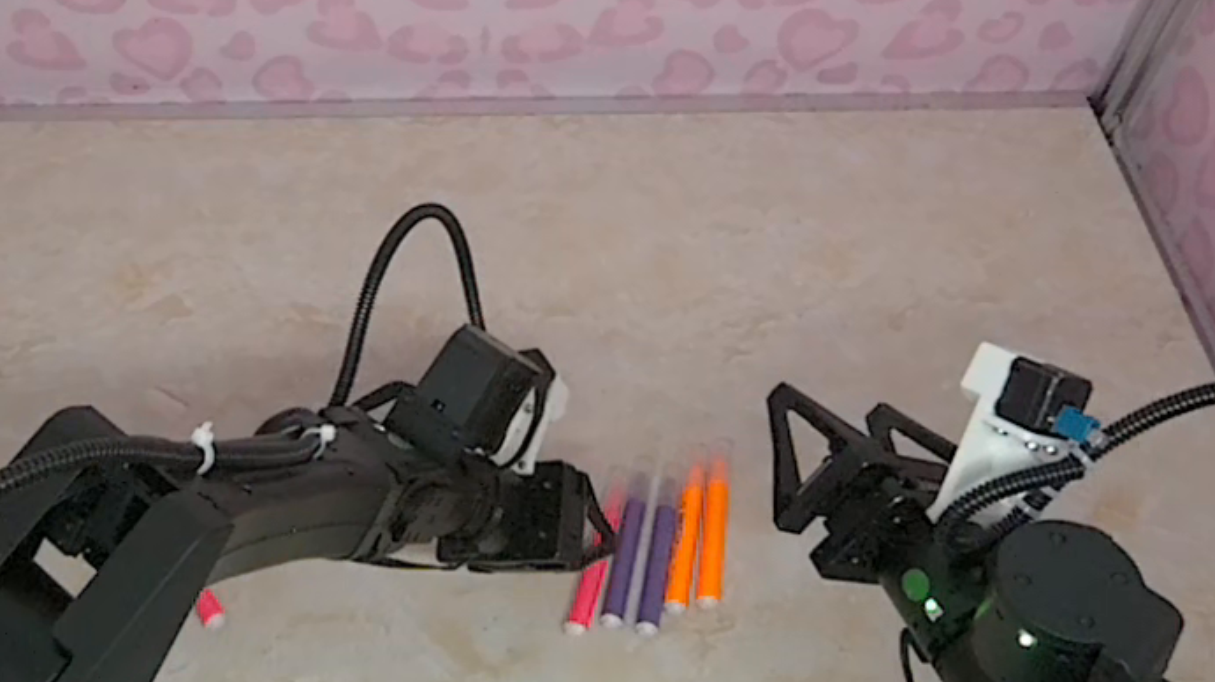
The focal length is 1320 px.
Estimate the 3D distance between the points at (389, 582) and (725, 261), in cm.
40.5
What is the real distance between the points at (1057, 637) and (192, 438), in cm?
36.4
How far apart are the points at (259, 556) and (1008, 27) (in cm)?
91.4
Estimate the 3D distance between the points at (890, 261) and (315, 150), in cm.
51.4
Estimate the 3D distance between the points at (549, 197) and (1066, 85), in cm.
52.6
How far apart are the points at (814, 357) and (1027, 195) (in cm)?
29.3
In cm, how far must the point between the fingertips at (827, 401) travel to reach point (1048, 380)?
14.3
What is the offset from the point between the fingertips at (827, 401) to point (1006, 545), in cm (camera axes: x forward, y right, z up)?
-18.3, 1.9, -3.6
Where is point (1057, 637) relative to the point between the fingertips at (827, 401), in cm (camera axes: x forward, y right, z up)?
-21.0, 2.7, -6.6
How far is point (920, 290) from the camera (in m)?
1.100
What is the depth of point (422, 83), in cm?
124.9
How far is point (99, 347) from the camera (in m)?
1.069
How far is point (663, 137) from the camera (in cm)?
121.0
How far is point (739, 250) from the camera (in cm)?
113.5
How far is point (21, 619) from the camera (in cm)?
51.6
